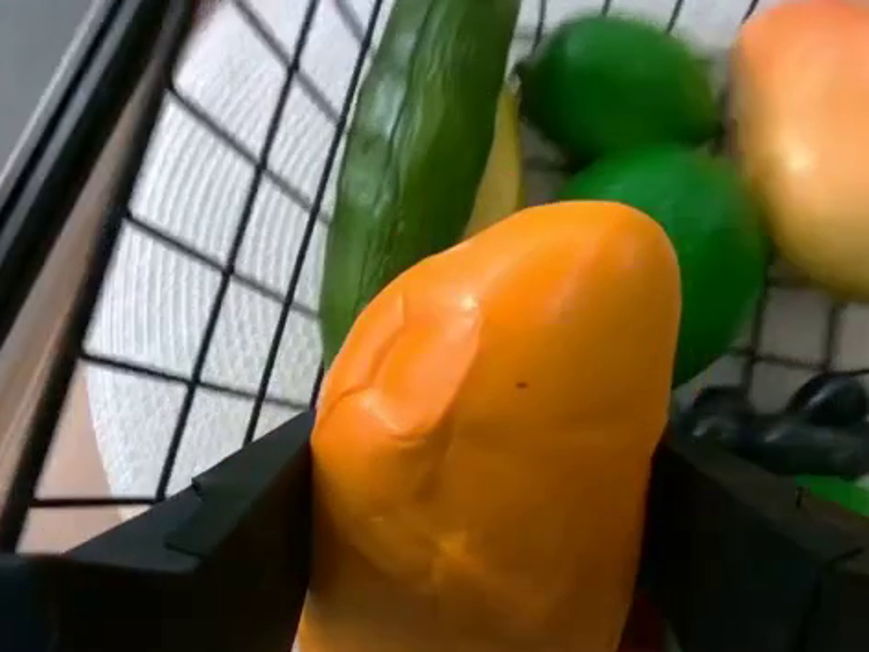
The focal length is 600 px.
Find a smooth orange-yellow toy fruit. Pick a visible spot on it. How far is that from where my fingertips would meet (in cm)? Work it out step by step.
Where the fingertips would meet: pixel (486, 440), depth ≈ 11.0 cm
Smooth orange-yellow toy fruit: pixel (483, 442), depth ≈ 7.6 cm
Forward = object depth − fingertip depth = 7.6 − 11.0 = -3.4 cm
Right of the fingertips ≈ -0.3 cm
Down from the fingertips ≈ -0.5 cm
Total distance = √(forward² + right² + down²) = √((-3.4)² + (-0.3)² + (-0.5)²) = 3.4 cm
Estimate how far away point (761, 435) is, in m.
0.152
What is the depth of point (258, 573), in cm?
7.2
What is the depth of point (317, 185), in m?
0.253
